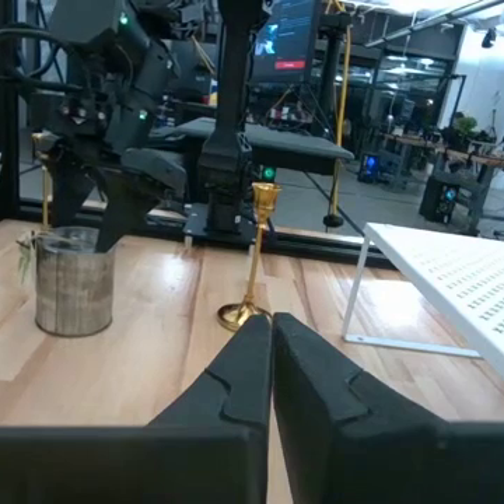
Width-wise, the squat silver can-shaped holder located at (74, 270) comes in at 0.070 metres.
